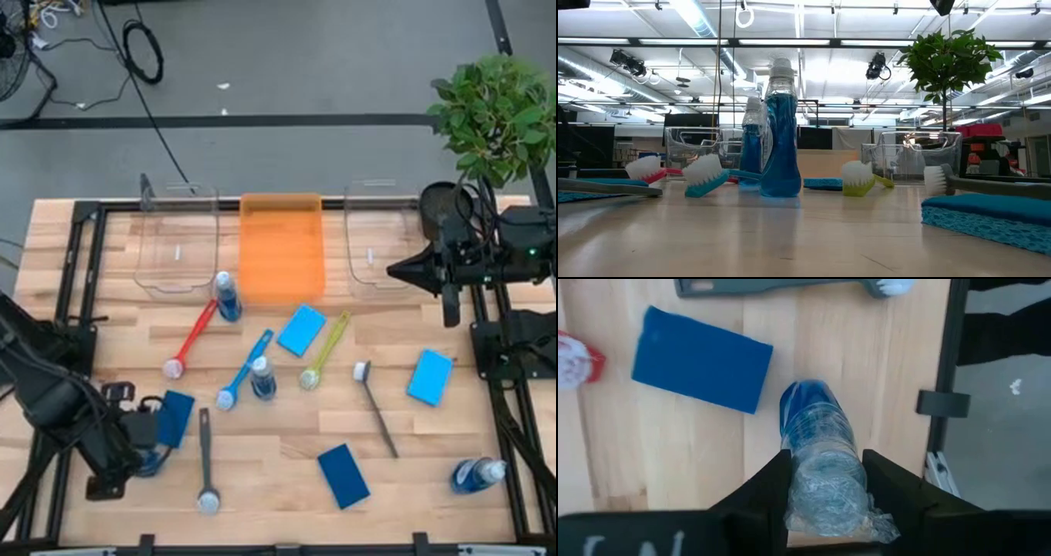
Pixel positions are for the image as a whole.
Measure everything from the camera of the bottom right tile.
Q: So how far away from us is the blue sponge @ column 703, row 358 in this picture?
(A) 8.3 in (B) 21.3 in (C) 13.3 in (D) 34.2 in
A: A
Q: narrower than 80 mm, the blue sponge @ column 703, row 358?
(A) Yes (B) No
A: A
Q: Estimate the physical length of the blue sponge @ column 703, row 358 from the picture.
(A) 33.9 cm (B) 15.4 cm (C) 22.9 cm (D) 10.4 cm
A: D
